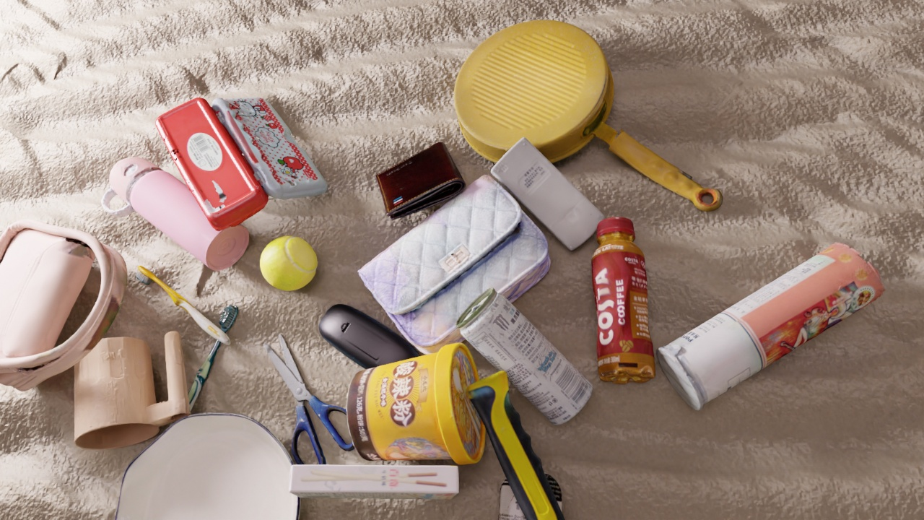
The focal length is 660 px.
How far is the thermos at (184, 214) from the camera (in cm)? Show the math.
Edge pixels: (109, 175), (246, 250)
Actual size across the view: about 19.6 cm
Size in pixels = sqrt((246 - 109)^2 + (250 - 175)^2) = 156 px
Depth = focal length * actual size / size in pixels = 660 * 19.6 / 156 = 82.9 cm
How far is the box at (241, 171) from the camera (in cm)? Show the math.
Edge pixels: (195, 97), (254, 215)
Actual size across the view: about 16.4 cm
Size in pixels = sqrt((254 - 195)^2 + (215 - 97)^2) = 132 px
Depth = focal length * actual size / size in pixels = 660 * 16.4 / 132 = 82.0 cm
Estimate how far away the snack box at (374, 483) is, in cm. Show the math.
Edge pixels: (290, 480), (459, 482)
Actual size across the view: about 16.4 cm
Size in pixels = sqrt((459 - 290)^2 + (482 - 480)^2) = 169 px
Depth = focal length * actual size / size in pixels = 660 * 16.4 / 169 = 64.0 cm
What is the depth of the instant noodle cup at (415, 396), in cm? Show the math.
Edge pixels: (349, 426), (484, 427)
Actual size across the view: about 13.8 cm
Size in pixels = sqrt((484 - 349)^2 + (427 - 426)^2) = 135 px
Depth = focal length * actual size / size in pixels = 660 * 13.8 / 135 = 67.5 cm
